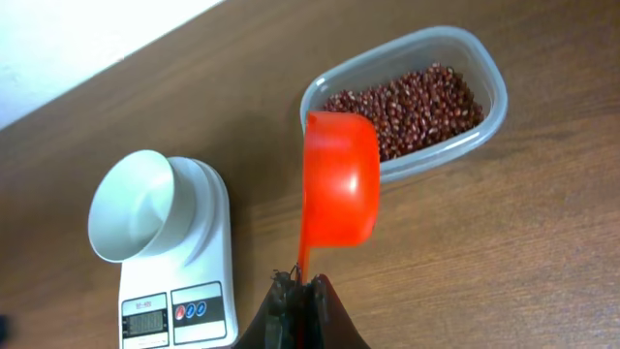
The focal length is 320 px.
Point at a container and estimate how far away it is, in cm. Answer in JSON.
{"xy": [447, 45], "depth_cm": 27.0}
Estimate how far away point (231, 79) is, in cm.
46.2
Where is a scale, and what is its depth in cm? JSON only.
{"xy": [177, 314], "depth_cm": 33.7}
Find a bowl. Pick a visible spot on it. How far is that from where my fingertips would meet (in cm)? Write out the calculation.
Where the fingertips would meet: pixel (306, 289), depth ≈ 9.5 cm
Bowl: pixel (142, 206), depth ≈ 37.8 cm
Forward = object depth - fingertip depth = 37.8 - 9.5 = 28.3 cm
Right of the fingertips ≈ -19.9 cm
Down from the fingertips ≈ 0.5 cm
Straight-line distance = √(forward² + right² + down²) = √(28.3² + (-19.9)² + 0.5²) = 34.6 cm
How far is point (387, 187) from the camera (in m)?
0.315
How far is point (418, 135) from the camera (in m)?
0.271
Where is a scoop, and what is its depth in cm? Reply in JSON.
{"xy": [336, 190], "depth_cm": 9.3}
